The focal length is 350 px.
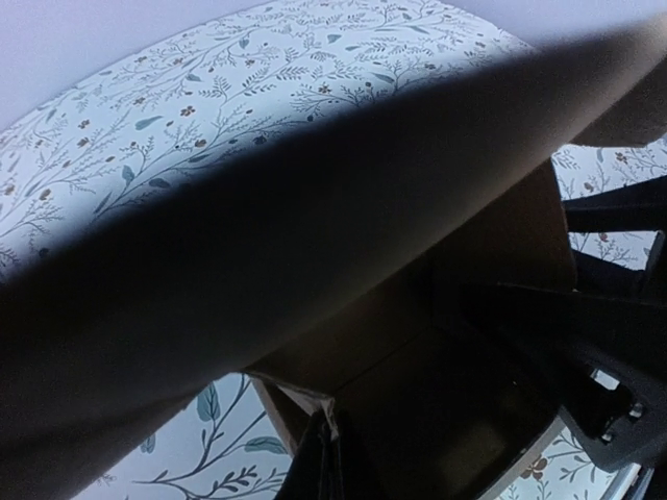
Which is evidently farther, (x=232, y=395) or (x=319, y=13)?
(x=319, y=13)

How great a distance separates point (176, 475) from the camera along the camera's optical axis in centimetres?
15.8

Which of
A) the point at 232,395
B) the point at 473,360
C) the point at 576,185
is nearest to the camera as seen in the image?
the point at 473,360

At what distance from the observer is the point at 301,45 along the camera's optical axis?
401mm

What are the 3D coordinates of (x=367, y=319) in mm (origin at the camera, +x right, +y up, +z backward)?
(17, -35, -165)

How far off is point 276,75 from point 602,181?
1.187ft

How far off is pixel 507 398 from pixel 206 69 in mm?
434

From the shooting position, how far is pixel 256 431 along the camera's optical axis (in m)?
0.174

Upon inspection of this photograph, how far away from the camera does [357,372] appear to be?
166 millimetres

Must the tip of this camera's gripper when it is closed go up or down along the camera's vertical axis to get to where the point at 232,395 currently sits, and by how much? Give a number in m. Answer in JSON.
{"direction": "down", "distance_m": 0.033}

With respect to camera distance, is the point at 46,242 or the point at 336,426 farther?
the point at 46,242

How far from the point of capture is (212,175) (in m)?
0.277

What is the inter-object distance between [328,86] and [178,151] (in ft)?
0.539

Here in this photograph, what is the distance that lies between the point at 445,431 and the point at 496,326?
0.066 m

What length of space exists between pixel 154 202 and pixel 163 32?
1.174ft

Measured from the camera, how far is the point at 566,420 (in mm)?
87

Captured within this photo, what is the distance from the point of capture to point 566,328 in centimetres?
7.0

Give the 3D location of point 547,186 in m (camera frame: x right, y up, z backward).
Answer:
(0.071, 0.019, -0.101)

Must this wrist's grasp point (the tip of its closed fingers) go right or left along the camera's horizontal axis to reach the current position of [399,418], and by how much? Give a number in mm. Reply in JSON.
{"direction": "right", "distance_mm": 31}

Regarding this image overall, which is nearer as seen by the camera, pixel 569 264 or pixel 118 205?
pixel 569 264

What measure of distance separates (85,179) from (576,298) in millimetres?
370

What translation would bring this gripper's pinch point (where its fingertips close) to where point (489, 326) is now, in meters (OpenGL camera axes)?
(0.048, 0.028, -0.007)

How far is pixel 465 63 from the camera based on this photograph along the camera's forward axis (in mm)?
383

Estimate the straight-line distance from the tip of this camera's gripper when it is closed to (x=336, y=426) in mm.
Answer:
16

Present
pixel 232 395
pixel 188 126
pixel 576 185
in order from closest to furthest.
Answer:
pixel 232 395
pixel 576 185
pixel 188 126

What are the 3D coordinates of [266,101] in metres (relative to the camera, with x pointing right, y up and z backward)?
(-0.064, 0.143, -0.331)

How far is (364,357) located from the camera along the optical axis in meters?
0.167
